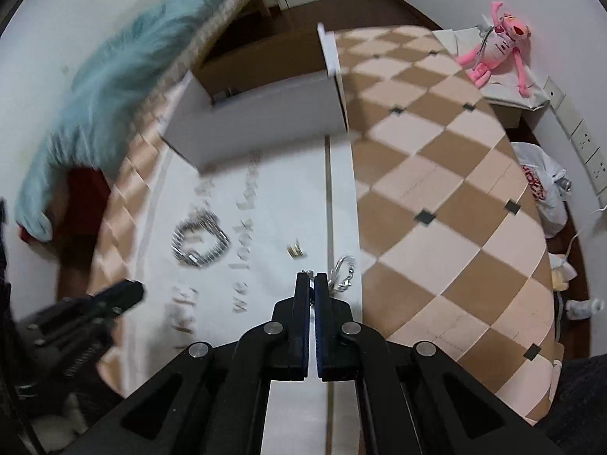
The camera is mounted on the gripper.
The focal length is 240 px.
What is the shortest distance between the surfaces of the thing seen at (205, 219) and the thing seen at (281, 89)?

Approximately 52 millimetres

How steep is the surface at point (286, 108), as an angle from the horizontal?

Approximately 89°

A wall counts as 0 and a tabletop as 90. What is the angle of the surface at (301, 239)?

Approximately 90°

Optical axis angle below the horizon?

Approximately 63°

